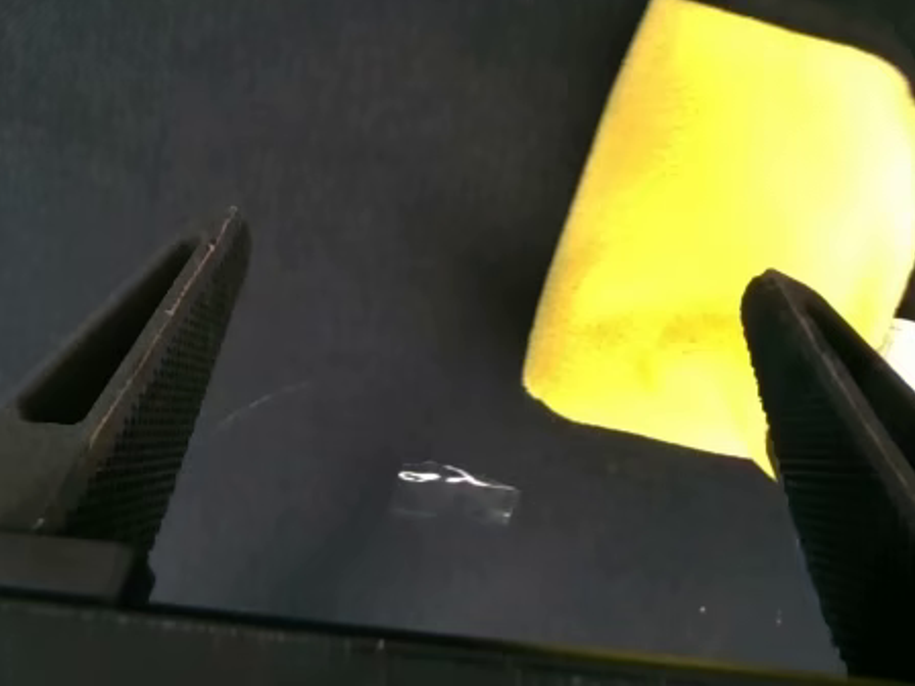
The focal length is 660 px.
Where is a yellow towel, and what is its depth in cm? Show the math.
Position in the image: (752, 174)
Edge pixels: (673, 442), (808, 37)
Apparent size = sqrt((808 - 673)^2 + (442 - 37)^2) = 427 px
Real size ≈ 14.0 cm
Distance = focal length * real size / apparent size = 660 * 14.0 / 427 = 21.6 cm
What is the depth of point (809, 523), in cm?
9.7
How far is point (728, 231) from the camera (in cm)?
21.6
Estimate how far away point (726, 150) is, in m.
0.209
